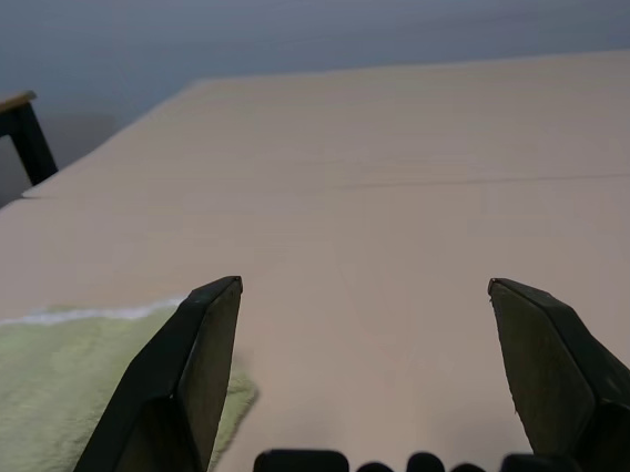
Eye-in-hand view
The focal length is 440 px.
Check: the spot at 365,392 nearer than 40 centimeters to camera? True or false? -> true
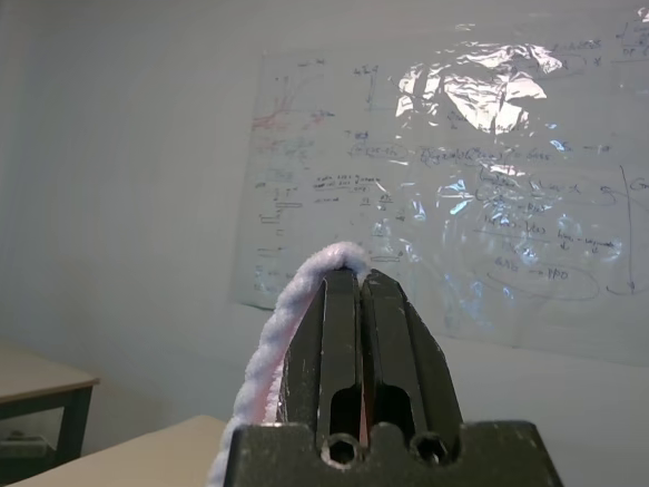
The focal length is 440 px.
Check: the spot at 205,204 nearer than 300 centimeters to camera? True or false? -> true
